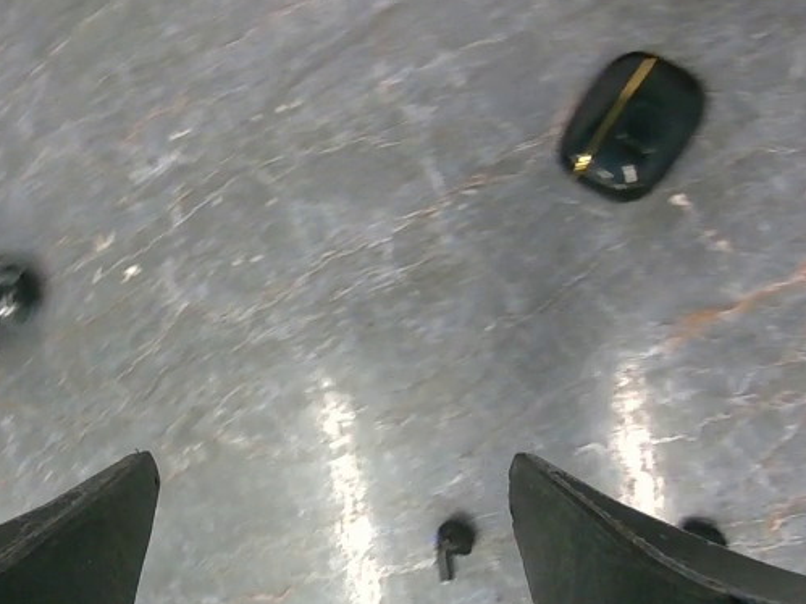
my fingertips and the glossy black oval charging case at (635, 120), less than 20 inches apart?
1) No
2) Yes
2

